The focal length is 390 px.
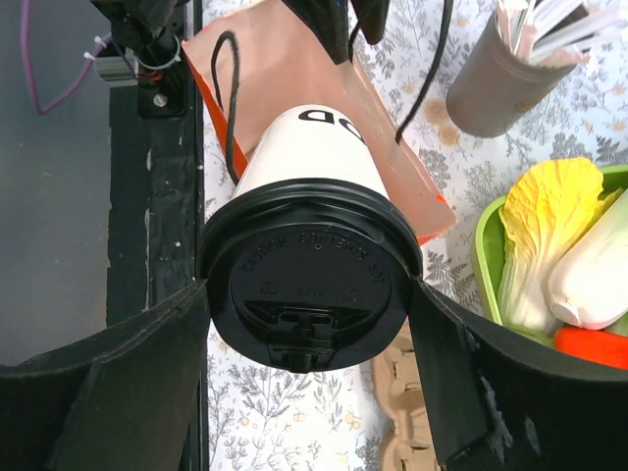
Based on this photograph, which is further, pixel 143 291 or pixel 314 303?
pixel 143 291

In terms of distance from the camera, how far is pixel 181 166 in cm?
54.3

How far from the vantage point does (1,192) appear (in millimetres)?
537

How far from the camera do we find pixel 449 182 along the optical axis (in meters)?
0.532

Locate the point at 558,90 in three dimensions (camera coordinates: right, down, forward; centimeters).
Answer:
(35.8, -21.8, 55.8)

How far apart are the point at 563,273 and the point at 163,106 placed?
0.547 metres

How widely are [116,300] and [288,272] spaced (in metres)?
0.453

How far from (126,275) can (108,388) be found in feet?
1.600

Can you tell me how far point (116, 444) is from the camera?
2.97 inches

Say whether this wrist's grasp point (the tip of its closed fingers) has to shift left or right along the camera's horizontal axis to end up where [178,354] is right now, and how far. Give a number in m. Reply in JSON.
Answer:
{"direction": "left", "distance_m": 0.037}

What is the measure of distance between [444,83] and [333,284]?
0.523 m

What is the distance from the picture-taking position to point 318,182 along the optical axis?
13.1 cm

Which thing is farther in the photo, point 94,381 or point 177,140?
point 177,140

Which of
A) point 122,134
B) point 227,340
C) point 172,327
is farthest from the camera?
point 122,134

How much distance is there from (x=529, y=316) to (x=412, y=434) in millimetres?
182

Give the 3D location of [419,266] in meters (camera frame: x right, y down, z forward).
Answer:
(0.038, 0.010, 0.139)

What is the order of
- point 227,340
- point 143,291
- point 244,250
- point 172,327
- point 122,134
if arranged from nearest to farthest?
1. point 172,327
2. point 244,250
3. point 227,340
4. point 143,291
5. point 122,134

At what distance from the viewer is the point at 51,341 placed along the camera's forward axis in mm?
497

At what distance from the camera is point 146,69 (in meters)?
0.553

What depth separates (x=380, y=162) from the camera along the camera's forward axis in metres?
0.267

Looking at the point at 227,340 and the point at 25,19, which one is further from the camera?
the point at 25,19

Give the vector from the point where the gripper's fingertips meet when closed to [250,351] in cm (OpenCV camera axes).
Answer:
(-2.5, 2.6, 0.8)

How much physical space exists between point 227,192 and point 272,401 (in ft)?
0.918

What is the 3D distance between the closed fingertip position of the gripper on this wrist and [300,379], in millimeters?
370

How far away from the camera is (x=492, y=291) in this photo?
424 millimetres

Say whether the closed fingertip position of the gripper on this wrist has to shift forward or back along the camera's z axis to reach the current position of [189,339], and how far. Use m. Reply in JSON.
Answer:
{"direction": "back", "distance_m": 0.032}

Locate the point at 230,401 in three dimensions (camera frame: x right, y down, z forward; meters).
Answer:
(-0.105, 0.202, 0.480)
